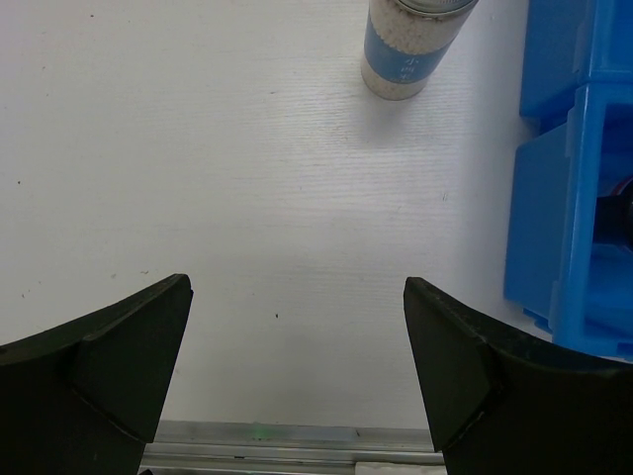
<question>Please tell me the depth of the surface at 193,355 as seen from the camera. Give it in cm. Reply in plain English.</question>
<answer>The range from the camera to the surface at 193,355 is 35.3 cm.</answer>
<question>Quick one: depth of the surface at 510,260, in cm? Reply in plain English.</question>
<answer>The depth of the surface at 510,260 is 31.6 cm.</answer>
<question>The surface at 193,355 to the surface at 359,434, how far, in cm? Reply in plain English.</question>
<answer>The vector from the surface at 193,355 to the surface at 359,434 has a length of 16.5 cm.</answer>
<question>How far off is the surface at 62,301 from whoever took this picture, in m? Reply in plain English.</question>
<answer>The camera is separated from the surface at 62,301 by 0.360 m.</answer>
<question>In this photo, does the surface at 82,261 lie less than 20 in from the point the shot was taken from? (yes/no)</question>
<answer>yes</answer>
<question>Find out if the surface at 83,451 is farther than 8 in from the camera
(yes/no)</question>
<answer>no</answer>
